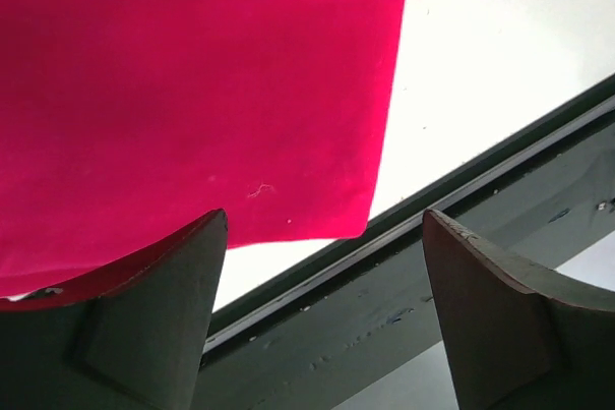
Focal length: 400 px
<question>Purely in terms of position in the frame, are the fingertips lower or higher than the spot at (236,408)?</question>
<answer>Higher</answer>
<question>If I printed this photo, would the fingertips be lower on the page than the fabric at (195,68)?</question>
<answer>Yes</answer>
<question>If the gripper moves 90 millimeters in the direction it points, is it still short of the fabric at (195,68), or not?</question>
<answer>No</answer>
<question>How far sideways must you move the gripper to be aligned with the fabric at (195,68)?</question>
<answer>48 millimeters to the left</answer>
